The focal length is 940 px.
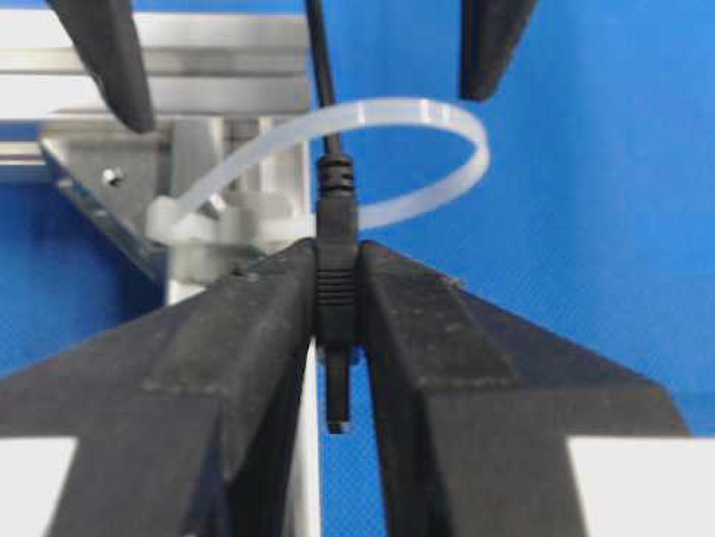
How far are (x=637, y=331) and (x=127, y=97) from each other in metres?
0.138

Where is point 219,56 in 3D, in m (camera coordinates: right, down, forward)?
(-0.031, -0.047, 0.206)

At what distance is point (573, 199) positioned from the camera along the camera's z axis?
23.4 cm

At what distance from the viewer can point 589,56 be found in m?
0.255

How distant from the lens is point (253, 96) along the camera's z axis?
0.203 meters

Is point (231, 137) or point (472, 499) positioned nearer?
point (472, 499)

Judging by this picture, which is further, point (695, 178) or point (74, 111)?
point (695, 178)

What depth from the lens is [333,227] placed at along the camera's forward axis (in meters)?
0.157

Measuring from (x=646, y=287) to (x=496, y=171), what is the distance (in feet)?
0.150

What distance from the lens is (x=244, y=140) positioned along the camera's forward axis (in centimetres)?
20.0

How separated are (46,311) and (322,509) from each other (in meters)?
0.075

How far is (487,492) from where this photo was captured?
65 millimetres

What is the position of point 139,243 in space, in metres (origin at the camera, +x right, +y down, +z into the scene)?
(-0.046, -0.005, 0.195)

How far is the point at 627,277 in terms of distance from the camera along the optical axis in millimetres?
226

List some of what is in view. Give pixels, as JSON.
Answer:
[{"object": "wire", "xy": [334, 311]}]

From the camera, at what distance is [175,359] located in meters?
0.085

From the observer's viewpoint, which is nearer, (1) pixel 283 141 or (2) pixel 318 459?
(1) pixel 283 141

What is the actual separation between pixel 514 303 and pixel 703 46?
101 millimetres
